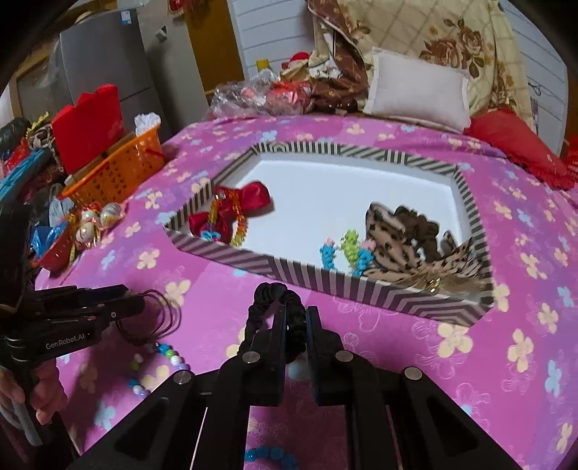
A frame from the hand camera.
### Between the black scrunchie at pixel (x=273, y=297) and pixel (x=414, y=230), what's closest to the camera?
the black scrunchie at pixel (x=273, y=297)

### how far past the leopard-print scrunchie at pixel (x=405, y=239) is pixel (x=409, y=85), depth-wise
38.6 cm

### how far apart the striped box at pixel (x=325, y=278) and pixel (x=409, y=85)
84.4 cm

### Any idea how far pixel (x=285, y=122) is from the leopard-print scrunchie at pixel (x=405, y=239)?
56.3 cm

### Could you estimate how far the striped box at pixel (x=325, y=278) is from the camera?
16.3 cm

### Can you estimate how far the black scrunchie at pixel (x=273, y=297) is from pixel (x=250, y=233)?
11.8 cm

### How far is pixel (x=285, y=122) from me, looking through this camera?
56.3 cm

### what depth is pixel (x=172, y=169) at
47.1 cm

